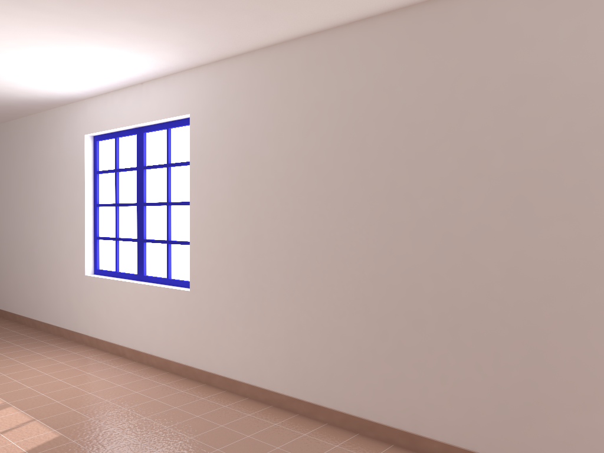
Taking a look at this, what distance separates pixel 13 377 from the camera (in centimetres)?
426

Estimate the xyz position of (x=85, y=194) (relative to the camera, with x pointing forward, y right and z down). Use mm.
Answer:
(5345, -2209, -328)

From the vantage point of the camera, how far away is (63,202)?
5642 mm

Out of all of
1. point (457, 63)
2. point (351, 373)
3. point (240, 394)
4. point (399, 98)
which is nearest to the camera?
point (457, 63)

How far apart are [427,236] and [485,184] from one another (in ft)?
1.39

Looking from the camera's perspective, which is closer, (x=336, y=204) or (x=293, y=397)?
(x=336, y=204)

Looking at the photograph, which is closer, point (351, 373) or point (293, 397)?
point (351, 373)

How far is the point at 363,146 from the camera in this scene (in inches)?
124

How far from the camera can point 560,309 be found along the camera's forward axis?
2.45 m

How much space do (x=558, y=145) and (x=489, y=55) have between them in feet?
1.91

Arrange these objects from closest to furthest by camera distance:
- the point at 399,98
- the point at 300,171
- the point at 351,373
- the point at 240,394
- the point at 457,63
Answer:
the point at 457,63 < the point at 399,98 < the point at 351,373 < the point at 300,171 < the point at 240,394

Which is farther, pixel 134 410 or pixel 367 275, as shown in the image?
pixel 134 410

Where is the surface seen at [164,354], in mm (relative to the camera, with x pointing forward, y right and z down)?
(4481, -1180, 1099)

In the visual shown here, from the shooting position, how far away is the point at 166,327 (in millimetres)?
4453

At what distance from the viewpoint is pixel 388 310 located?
3045mm

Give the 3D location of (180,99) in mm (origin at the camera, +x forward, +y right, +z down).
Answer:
(4293, -995, -1038)

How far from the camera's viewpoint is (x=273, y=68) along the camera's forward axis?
361 cm

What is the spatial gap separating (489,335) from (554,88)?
124cm

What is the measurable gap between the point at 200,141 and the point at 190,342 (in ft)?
5.32

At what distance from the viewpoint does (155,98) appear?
452cm

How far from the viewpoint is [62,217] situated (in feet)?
18.6

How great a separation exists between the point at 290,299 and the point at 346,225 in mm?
686

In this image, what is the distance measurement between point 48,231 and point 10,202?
3.57 feet
